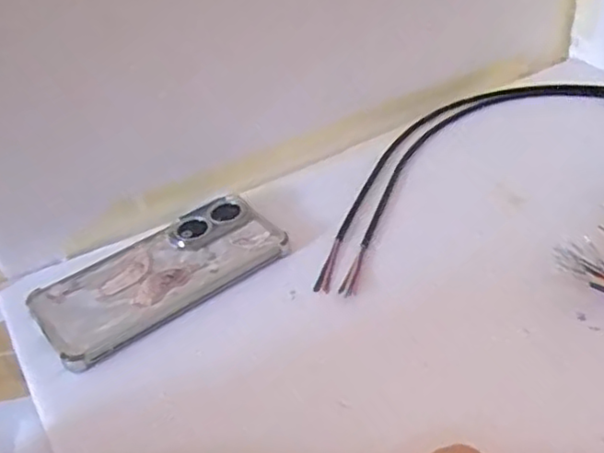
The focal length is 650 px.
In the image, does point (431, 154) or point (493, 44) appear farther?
point (493, 44)

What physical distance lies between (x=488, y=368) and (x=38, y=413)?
0.261 metres

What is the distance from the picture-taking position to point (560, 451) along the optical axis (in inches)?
13.18

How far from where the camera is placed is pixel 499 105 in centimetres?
58.1

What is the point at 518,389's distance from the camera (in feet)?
1.202

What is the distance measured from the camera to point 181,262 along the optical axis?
17.57 inches

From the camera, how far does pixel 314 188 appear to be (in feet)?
1.673

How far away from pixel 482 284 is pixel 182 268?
0.655 ft

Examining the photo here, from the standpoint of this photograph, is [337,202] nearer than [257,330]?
No

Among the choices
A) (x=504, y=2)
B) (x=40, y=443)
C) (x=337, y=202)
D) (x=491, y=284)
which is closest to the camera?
(x=40, y=443)

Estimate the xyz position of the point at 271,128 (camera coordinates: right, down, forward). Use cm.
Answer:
(-2.4, -7.8, 51.9)

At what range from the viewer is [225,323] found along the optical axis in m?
0.417

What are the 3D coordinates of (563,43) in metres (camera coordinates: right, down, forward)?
(0.261, -0.182, 0.637)

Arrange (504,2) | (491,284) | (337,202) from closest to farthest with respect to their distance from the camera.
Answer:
(491,284) → (337,202) → (504,2)

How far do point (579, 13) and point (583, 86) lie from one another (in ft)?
0.258

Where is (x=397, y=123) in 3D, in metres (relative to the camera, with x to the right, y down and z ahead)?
(0.084, -0.090, 0.569)

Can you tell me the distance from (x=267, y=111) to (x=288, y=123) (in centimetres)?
2.5

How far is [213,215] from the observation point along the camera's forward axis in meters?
0.477

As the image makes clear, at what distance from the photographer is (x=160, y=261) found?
0.448 meters

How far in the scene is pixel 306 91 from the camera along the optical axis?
1.696 ft

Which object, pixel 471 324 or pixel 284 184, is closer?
pixel 471 324

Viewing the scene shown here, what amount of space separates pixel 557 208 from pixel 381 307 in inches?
6.21

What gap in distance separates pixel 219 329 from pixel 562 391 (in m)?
0.207
